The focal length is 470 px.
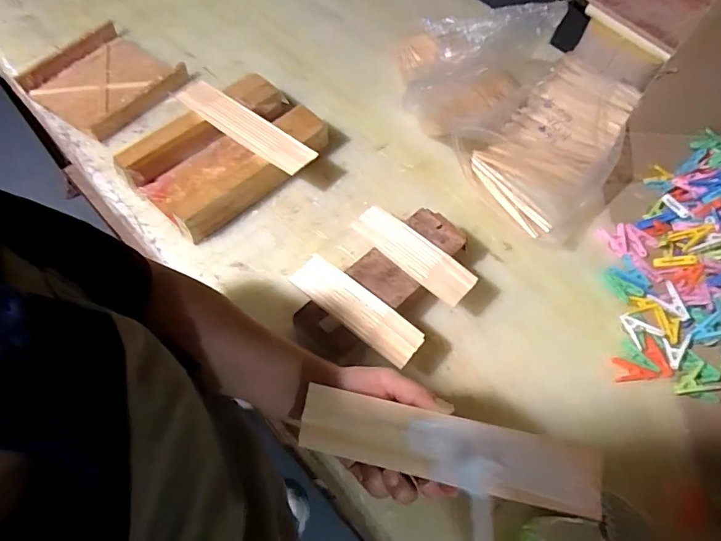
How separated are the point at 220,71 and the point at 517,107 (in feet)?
1.788

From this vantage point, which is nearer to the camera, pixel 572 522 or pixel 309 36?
pixel 572 522

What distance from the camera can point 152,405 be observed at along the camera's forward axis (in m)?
0.263

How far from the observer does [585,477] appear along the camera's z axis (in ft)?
1.197

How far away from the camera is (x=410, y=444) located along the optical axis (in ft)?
1.220

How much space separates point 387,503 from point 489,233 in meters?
0.415

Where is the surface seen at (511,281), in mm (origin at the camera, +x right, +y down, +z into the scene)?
(219, 16, 677)

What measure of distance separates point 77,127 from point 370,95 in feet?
1.682

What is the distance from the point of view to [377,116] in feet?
2.754

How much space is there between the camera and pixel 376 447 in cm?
37.3

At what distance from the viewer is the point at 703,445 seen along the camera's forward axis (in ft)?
1.845

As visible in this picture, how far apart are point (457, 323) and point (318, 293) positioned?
0.205m

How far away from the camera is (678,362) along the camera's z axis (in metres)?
0.610

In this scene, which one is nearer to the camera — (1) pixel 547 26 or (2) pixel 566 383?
(2) pixel 566 383

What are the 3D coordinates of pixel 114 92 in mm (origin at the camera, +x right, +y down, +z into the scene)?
(-435, -314, 821)

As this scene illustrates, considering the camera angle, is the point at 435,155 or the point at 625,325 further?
the point at 435,155

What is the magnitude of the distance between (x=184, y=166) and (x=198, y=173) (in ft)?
0.078

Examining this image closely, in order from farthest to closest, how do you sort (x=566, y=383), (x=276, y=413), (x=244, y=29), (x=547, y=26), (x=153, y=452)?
(x=244, y=29) → (x=547, y=26) → (x=566, y=383) → (x=276, y=413) → (x=153, y=452)

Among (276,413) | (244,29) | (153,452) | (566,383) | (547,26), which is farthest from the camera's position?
(244,29)

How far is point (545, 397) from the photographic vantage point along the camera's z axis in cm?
61.1

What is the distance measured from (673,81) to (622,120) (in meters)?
0.104

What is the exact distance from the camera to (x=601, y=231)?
722mm

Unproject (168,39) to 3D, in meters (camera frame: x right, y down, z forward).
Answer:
(-0.394, -0.475, 0.954)
